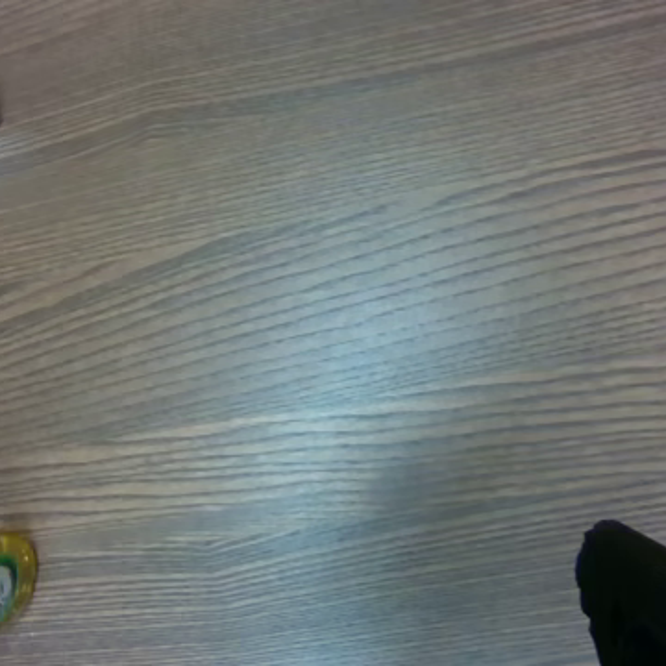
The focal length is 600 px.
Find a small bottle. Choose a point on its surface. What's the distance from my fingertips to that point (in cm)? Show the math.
Where the fingertips would meet: pixel (293, 550), depth ≈ 9.5 cm
Small bottle: pixel (6, 548), depth ≈ 37.7 cm
Forward = object depth - fingertip depth = 37.7 - 9.5 = 28.2 cm
Right of the fingertips ≈ -18.2 cm
Down from the fingertips ≈ 10.3 cm
Straight-line distance = √(forward² + right² + down²) = √(28.2² + (-18.2)² + 10.3²) = 35.1 cm
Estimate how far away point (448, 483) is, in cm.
35.8
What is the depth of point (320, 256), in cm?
38.9
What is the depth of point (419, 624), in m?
0.351
